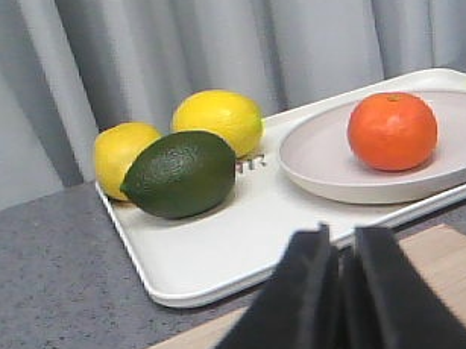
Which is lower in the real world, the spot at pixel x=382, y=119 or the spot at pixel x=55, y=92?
spot at pixel x=382, y=119
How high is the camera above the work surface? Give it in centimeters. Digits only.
25.5
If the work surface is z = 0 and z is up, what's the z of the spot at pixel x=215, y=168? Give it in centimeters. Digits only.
4.1
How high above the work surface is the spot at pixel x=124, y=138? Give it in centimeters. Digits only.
5.7
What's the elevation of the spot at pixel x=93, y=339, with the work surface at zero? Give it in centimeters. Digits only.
0.0
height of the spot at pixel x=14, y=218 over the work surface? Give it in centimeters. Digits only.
0.0
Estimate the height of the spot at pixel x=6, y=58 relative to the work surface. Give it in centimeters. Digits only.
12.1
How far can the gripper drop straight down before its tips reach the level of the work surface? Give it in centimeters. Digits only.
18.5
